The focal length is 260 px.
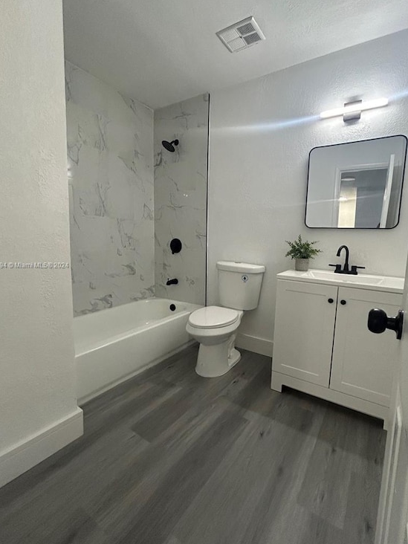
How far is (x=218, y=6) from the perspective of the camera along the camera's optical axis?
1.50m

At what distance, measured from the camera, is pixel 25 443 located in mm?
1256

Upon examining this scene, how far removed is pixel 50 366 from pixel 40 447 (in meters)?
0.38

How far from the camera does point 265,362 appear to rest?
2.29 metres

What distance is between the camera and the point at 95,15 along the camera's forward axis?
5.31 ft

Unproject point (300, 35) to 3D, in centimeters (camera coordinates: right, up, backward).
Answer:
(66, 162, -169)

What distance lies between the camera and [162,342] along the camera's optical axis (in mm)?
2250

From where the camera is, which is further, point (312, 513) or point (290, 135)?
point (290, 135)

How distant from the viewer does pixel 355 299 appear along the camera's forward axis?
1.53 metres

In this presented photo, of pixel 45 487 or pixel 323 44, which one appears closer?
pixel 45 487

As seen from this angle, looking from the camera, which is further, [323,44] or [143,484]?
[323,44]

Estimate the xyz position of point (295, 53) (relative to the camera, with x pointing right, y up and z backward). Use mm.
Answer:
(687, 1638, -1867)

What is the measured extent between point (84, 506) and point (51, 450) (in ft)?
1.25

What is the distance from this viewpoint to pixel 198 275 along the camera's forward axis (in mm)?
2789

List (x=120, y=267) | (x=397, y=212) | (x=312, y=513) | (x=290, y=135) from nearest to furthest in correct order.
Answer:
(x=312, y=513), (x=397, y=212), (x=290, y=135), (x=120, y=267)

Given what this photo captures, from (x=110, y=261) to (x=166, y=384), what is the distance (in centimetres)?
139

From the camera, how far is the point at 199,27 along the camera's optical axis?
1.67 meters

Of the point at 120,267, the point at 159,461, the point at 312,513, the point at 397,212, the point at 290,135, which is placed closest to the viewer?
the point at 312,513

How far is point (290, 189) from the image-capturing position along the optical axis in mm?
2146

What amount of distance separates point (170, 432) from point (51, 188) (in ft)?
4.77

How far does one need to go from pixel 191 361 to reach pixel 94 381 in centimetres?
83

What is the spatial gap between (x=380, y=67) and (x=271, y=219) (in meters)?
1.25

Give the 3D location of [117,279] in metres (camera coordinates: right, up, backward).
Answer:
(-0.92, -0.07, -2.76)
